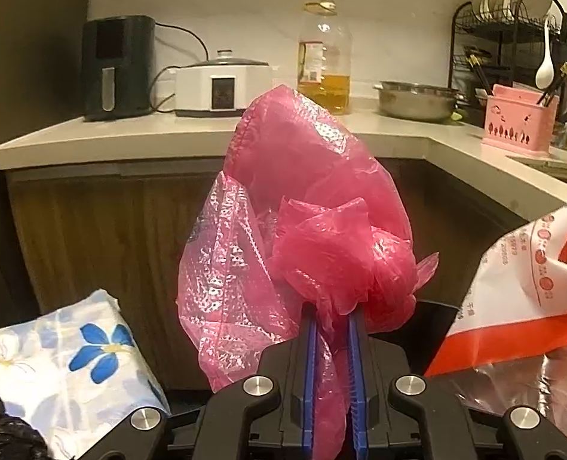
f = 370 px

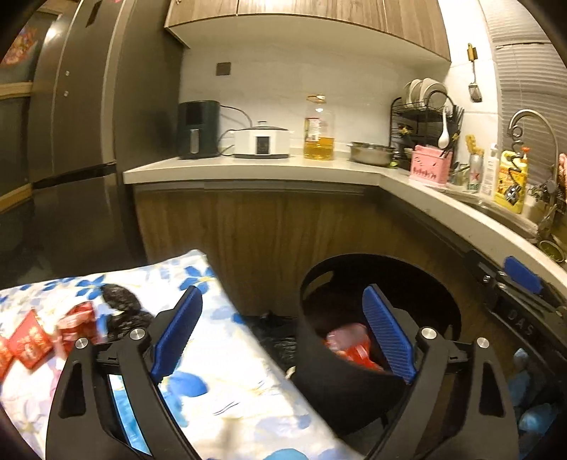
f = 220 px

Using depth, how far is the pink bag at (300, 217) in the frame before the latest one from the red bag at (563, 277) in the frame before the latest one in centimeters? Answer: 10.5 cm
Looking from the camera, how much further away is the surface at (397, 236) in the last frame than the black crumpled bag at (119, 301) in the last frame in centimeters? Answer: 43.4 cm
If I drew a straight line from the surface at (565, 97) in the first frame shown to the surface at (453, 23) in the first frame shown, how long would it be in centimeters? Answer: 49.7 cm
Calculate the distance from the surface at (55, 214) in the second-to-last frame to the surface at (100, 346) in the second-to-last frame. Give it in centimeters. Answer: 50.4 cm
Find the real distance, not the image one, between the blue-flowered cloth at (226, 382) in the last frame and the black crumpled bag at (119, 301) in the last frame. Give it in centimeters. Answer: 16.8 cm
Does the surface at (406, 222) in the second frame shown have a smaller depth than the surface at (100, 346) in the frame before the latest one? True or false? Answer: False
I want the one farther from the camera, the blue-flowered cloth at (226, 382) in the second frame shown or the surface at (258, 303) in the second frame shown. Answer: The surface at (258, 303) in the second frame shown
